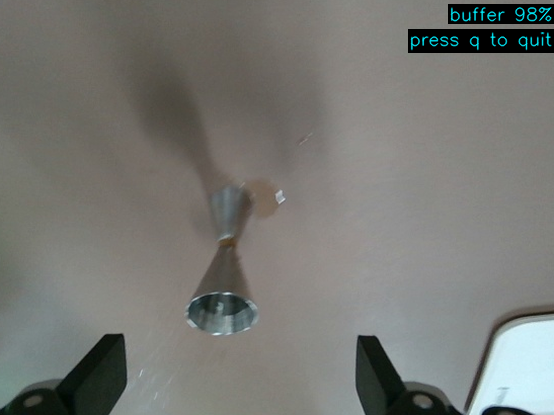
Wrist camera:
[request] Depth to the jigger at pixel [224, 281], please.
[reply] From the viewpoint of this photo, the jigger at pixel [224, 281] is 25.5 cm away.
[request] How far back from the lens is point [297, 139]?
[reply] The depth of point [297, 139] is 30.2 cm.
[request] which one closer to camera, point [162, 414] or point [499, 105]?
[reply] Comparing how far point [162, 414] and point [499, 105] are from the camera, the nearer is point [499, 105].
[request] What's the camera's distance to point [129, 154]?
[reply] Point [129, 154] appears at a camera distance of 30.7 cm.
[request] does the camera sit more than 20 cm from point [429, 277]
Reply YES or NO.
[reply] YES
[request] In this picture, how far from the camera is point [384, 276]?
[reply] The range from the camera to point [384, 276] is 41.1 cm.
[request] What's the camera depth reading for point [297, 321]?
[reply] Looking through the camera, point [297, 321] is about 46.2 cm away.
